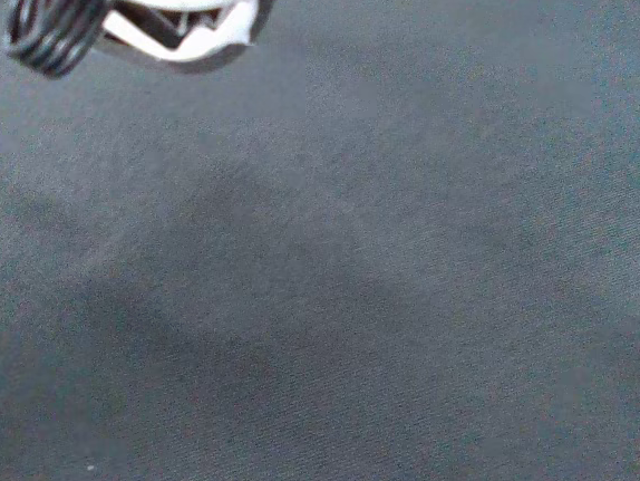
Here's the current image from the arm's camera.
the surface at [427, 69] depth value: 8.9 inches.
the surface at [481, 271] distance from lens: 7.2 inches.
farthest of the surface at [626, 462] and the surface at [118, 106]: The surface at [118, 106].
